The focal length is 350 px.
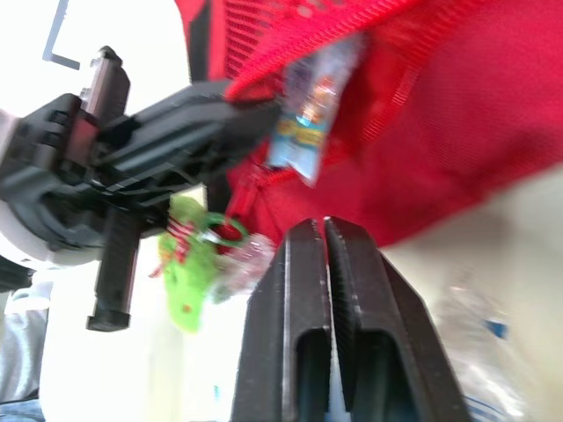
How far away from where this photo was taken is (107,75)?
0.482 feet

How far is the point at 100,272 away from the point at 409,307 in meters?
0.112

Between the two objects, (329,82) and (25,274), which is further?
(25,274)

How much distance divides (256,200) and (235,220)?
14mm

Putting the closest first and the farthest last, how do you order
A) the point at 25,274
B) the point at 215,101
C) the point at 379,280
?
the point at 379,280 → the point at 215,101 → the point at 25,274

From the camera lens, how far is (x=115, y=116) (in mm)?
144

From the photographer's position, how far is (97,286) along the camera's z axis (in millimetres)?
126

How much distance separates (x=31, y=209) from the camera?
0.124 meters

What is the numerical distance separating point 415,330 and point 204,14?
0.618 ft

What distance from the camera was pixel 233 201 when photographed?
155 millimetres

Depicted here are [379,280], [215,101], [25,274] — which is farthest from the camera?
[25,274]

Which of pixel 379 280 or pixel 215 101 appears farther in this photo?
pixel 215 101

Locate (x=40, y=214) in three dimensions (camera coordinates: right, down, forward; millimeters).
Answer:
(-89, 1, 125)

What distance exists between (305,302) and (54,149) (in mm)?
104

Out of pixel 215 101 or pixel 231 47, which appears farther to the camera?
pixel 231 47

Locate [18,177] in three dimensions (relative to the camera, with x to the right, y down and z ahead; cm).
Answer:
(-8.9, -1.2, 11.4)

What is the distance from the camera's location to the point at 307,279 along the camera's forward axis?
0.213ft

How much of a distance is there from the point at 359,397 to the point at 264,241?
0.309 feet

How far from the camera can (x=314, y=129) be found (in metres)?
0.118

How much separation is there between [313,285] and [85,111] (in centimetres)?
12.0

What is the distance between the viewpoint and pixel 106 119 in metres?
0.138

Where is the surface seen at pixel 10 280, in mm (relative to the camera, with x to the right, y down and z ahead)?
(-117, 29, 145)

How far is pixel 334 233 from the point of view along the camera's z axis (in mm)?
82
